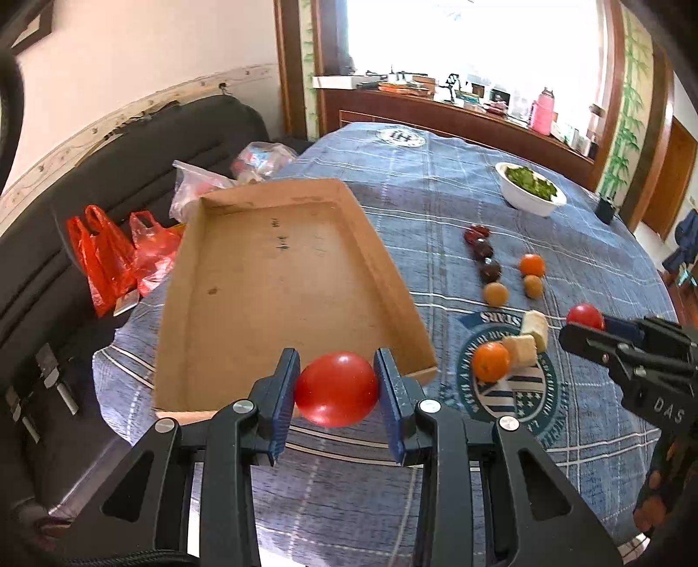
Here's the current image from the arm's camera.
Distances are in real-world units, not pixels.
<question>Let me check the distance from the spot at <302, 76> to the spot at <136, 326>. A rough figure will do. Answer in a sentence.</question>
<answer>I'd say 149 centimetres.</answer>
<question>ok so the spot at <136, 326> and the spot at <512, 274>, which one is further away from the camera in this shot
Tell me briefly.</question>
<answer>The spot at <512, 274>, by depth.</answer>
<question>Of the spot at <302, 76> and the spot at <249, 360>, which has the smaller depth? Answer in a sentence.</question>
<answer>Pretty sure it's the spot at <249, 360>.</answer>
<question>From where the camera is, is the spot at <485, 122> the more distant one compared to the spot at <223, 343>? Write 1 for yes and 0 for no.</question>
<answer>1</answer>
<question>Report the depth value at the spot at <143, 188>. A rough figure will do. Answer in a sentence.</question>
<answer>That's 78 centimetres.</answer>
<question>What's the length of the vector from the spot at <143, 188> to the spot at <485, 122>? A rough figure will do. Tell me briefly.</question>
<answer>Around 125 centimetres.</answer>
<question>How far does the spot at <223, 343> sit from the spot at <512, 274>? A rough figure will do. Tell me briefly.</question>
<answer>Best guess: 34 centimetres.</answer>
